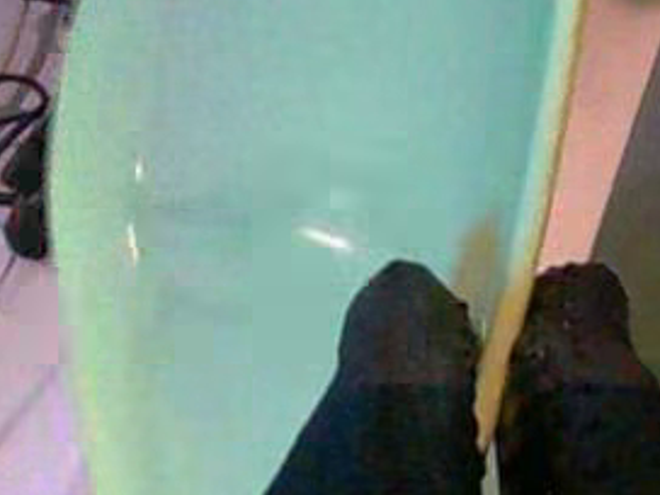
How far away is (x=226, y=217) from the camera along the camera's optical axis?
0.630ft

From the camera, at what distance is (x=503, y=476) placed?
0.257 ft

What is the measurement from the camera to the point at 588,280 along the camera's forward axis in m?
0.085

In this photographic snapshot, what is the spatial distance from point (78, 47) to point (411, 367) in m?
0.167

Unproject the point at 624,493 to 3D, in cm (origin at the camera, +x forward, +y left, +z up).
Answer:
(6.5, -2.0, -1.7)

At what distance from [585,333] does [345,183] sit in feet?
0.297

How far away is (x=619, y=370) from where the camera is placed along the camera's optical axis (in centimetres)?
7.4

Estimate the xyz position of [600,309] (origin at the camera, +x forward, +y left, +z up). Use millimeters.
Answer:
(82, -23, -5)

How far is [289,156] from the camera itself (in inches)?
7.07

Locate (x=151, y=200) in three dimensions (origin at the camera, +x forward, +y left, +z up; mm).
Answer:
(206, 37, 10)

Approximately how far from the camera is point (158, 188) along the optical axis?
0.206m

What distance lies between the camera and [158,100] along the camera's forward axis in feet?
0.680

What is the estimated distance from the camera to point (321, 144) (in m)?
0.171

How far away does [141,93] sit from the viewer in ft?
0.690

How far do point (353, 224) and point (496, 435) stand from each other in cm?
8.5

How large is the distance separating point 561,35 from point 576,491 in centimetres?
4.1
